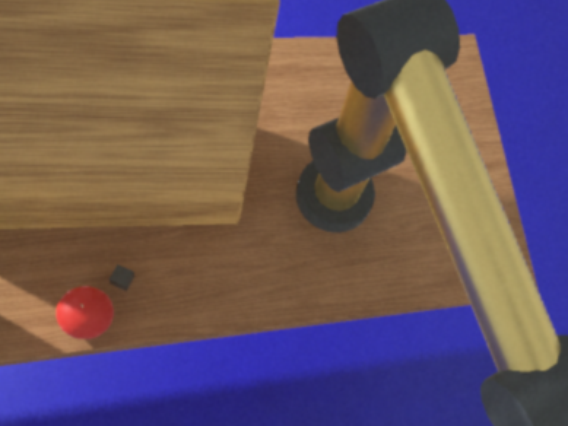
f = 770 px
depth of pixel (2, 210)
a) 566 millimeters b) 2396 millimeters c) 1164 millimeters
c
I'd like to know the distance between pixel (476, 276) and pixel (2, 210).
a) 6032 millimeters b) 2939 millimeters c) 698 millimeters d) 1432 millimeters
c
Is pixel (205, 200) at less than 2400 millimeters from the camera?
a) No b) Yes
b
